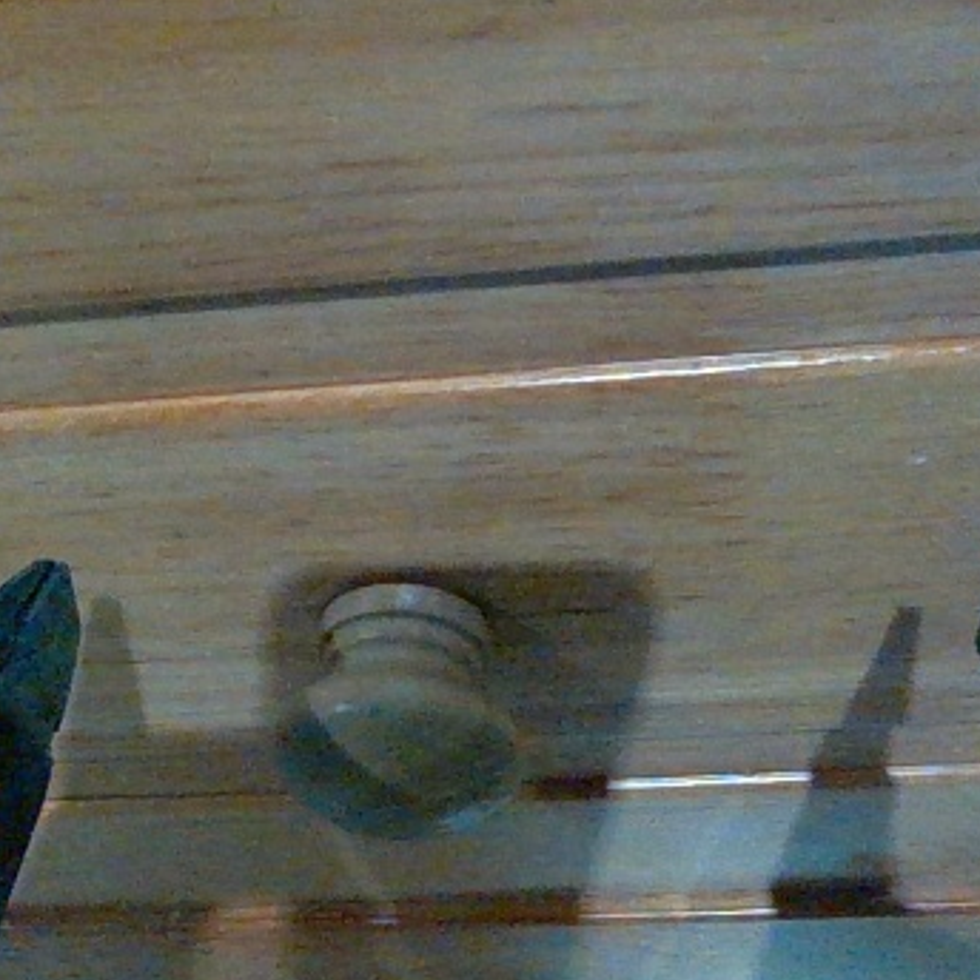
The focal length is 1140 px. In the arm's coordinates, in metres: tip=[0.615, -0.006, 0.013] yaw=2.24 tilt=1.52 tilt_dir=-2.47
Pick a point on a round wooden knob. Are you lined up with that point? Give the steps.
Round wooden knob: pixel (400, 705)
Where the gripper would land if lowered straight down: (522, 611)
Error right in the picture: about -0.012 m
Error up in the picture: about -0.002 m
Picture right, in the arm's axes = (cos(yaw), sin(yaw)) = (cos(2.24), sin(2.24)) = (-0.620, 0.784)
Picture up, in the arm's axes = (-sin(yaw), cos(yaw)) = (-0.784, -0.620)
Move = error right * picture right + error up * picture up = -0.012 * (-0.620, 0.784) + (-0.002) * (-0.784, -0.620) = (0.009, -0.008) m
New position = tip + move = (0.615, -0.006) + (0.009, -0.008) = (0.624, -0.014) m
Distance to move = sqrt(0.009^2 + (-0.008)^2) = 0.012 m
Lined up (within 0.02 m)? 0.012 < 0.02, so yes
